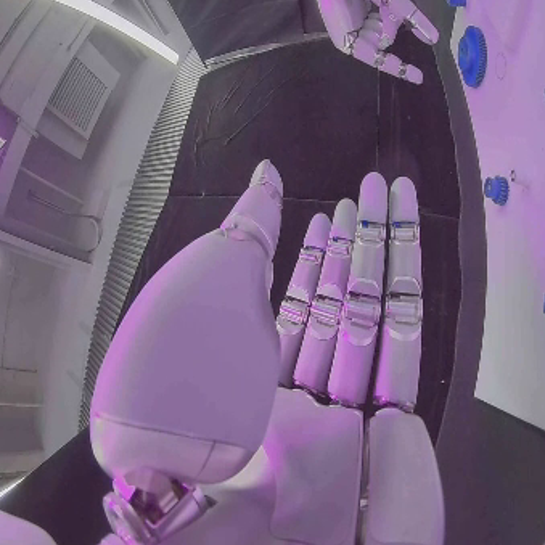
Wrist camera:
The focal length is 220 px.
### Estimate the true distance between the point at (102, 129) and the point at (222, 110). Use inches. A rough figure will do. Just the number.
46

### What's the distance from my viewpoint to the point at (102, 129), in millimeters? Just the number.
1264

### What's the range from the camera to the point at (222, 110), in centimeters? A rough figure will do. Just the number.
101

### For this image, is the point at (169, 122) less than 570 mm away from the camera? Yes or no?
no

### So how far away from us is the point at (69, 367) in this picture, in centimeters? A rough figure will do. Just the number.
104

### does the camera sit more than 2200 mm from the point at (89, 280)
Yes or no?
no

